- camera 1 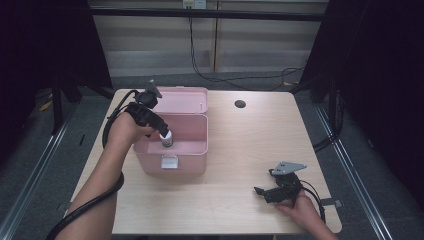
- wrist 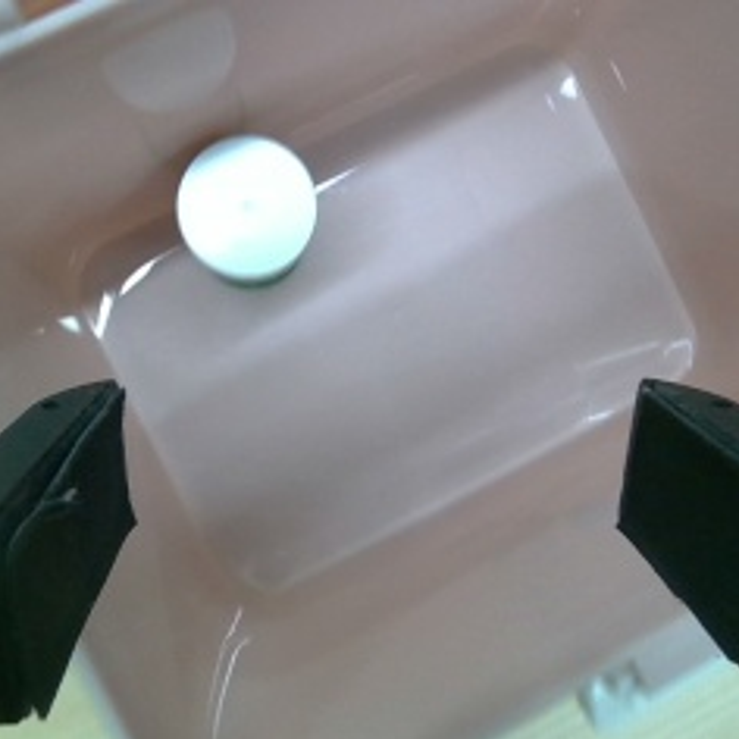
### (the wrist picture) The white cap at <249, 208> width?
41 millimetres wide.

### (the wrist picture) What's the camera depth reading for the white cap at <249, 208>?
Estimated at 196 millimetres.

